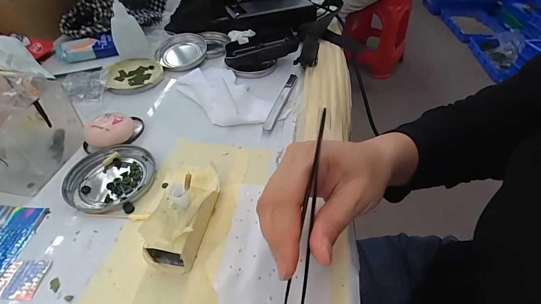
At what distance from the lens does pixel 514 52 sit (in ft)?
6.144

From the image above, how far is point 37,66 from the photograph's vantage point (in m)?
0.415

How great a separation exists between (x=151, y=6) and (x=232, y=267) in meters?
0.538

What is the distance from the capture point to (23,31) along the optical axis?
1.495 feet

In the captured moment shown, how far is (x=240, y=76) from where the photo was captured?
42.5 cm

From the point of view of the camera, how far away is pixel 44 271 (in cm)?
23.6

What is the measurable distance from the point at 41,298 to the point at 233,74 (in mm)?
312

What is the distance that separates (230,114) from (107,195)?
0.153 metres

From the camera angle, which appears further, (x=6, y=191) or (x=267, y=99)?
(x=267, y=99)

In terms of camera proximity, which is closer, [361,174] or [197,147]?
[361,174]

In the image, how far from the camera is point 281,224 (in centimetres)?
17.5

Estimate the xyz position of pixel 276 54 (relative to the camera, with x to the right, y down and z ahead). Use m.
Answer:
(0.010, -0.147, 0.433)

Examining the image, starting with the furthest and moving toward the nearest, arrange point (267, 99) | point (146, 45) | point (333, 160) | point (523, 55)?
1. point (523, 55)
2. point (146, 45)
3. point (267, 99)
4. point (333, 160)

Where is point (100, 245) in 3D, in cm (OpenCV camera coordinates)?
(-13.9, 7.7, 25.1)

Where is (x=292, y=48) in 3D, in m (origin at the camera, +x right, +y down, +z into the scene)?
(0.033, -0.154, 0.424)

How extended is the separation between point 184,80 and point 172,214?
0.230 metres

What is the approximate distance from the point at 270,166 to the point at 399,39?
1.828 m

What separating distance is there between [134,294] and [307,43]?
0.395 metres

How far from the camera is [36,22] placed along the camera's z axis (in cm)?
45.9

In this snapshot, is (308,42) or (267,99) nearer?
(267,99)

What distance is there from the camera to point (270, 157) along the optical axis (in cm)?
31.7

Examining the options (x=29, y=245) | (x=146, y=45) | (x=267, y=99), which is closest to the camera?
(x=29, y=245)

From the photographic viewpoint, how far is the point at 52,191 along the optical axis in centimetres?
28.8
